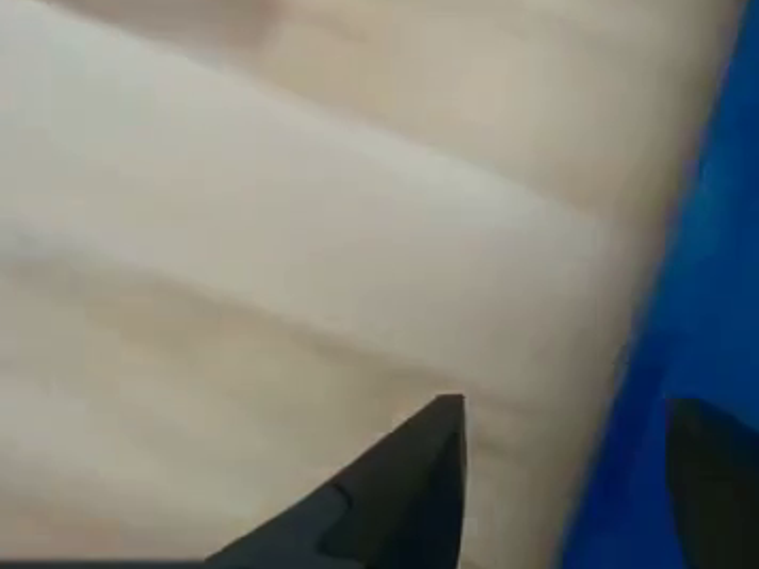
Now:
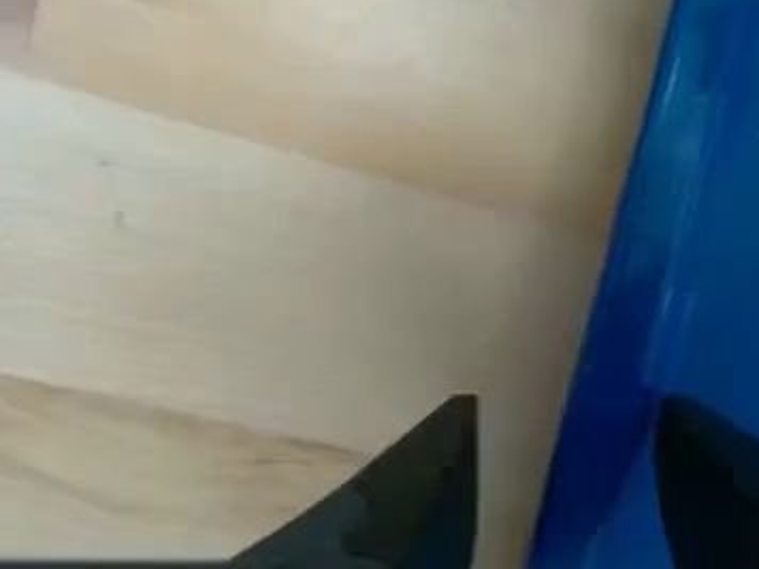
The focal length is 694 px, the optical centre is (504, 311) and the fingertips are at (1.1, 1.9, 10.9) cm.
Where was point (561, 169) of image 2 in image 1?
[636, 184]
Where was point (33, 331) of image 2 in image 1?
[225, 265]
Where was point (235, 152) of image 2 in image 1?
[392, 148]
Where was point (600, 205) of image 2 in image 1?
[662, 214]
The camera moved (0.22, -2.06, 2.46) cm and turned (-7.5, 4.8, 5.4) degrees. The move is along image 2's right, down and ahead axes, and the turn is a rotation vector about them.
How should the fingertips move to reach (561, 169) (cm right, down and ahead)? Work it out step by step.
Match in image 1: (636, 184)
Lens distortion: small
Corrected for the turn = (636, 184) rotated by (7.5, -4.8, -5.4) degrees = (563, 80)
Parallax in y = 80 - 169 = -89 px
Pixels from centre = 80 - 311 = -231 px
Depth = (focal length * move down - pixels from centre * move ahead) / parallax = (694 * (-2.06) - (-231) * 2.46) / (-89) = (-1429.64 - (-568.26)) / (-89) = -861.38 / (-89) = 9.7 cm
Right of the camera = (x - centre x) * depth / focal length = (561 - 504) * 9.7 / 694 = 0.8 cm
Down from the camera = (y - centre y) * depth / focal length = (169 - 311) * 9.7 / 694 = -2.0 cm
From the fingertips = (right, down, depth) - fingertips = (0.8, -2.0, 9.7) - (1.1, 1.9, 10.9) = (-0.3, -3.9, -1.2) cm
Between the fingers? no
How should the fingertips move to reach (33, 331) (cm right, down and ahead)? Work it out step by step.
Match in image 1: (225, 265)
Lens distortion: small
Corrected for the turn = (225, 265) rotated by (7.5, -4.8, -5.4) degrees = (142, 200)
Parallax in y = 200 - 331 = -131 px
Pixels from centre = 200 - 311 = -111 px
Depth = (focal length * move down - pixels from centre * move ahead) / parallax = (694 * (-2.06) - (-111) * 2.46) / (-131) = (-1429.64 - (-273.06)) / (-131) = -1156.58 / (-131) = 8.8 cm
Right of the camera = (x - centre x) * depth / focal length = (33 - 504) * 8.8 / 694 = -6.0 cm
Down from the camera = (y - centre y) * depth / focal length = (331 - 311) * 8.8 / 694 = 0.3 cm
From the fingertips = (right, down, depth) - fingertips = (-6.0, 0.3, 8.8) - (1.1, 1.9, 10.9) = (-7.1, -1.6, -2.1) cm
Between the fingers? no
